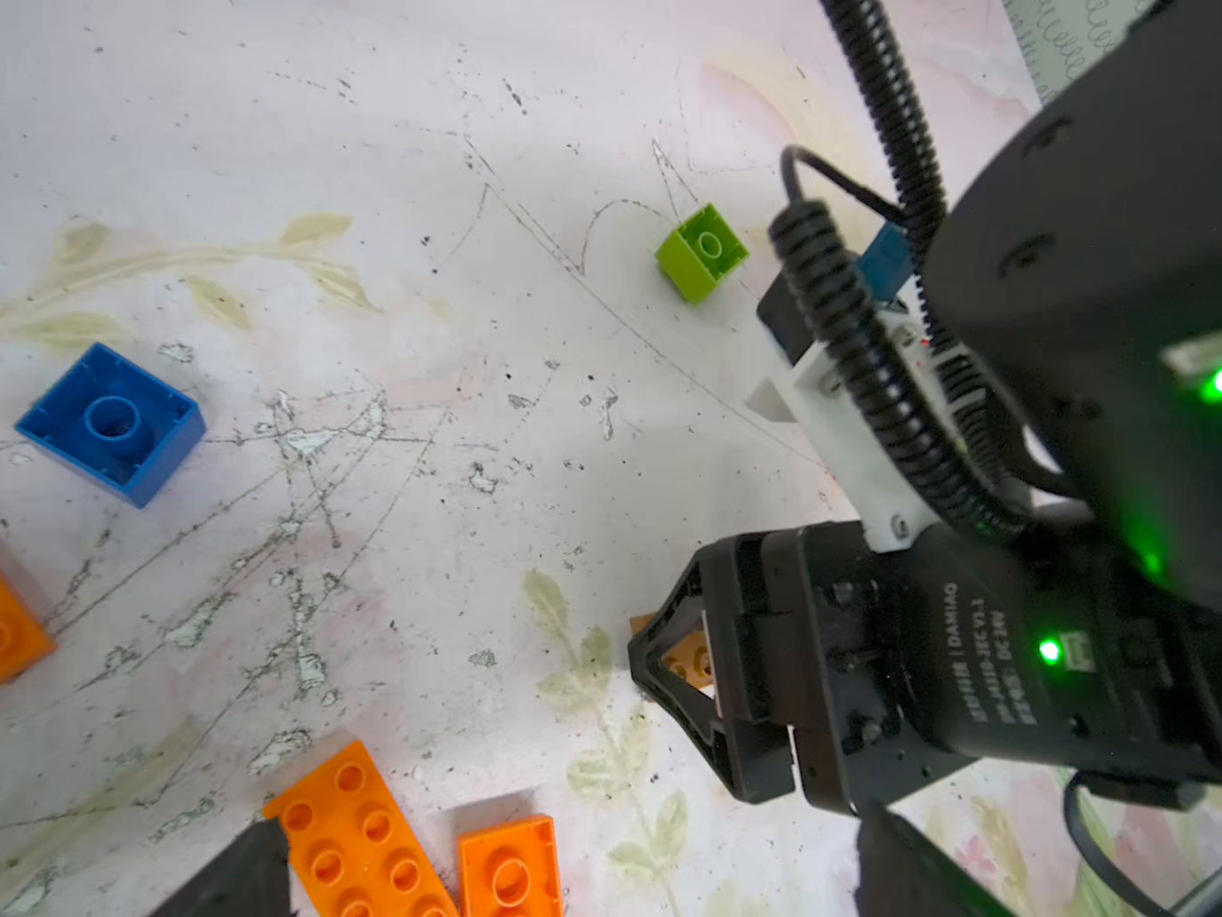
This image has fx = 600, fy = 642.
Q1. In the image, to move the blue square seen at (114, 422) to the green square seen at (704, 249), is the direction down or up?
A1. up

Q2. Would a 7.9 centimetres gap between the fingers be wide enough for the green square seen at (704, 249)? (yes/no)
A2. yes

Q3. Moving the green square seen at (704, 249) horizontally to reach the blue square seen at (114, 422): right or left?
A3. left

